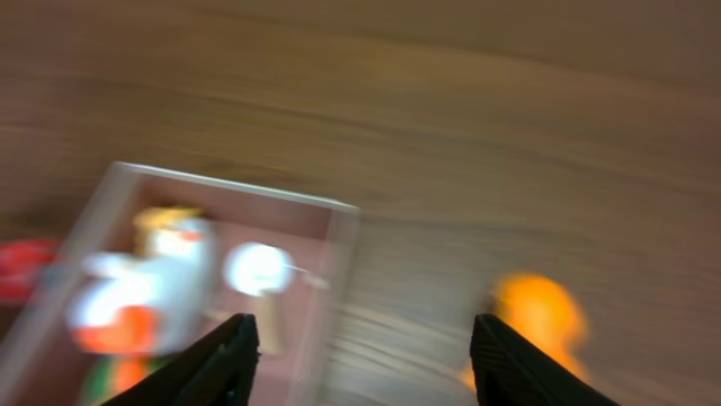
[request] need to line the fingers up with the box at (301, 223), which way, left or right?
[reply] The box at (301, 223)? left.
[request] In this wrist-cam shot, is the orange toy at (539, 309) on the left or the right side of the fingers?
[reply] The orange toy at (539, 309)? right.
[request] Hey, is the plush duck at (136, 311) within 0.6 m of your fingertips right now? Return a boolean.
[reply] True
[request] How far ahead of your fingertips is the orange toy at (539, 309), counting only the way the gripper faces, in metres?
[reply] That'd be 0.147 m.
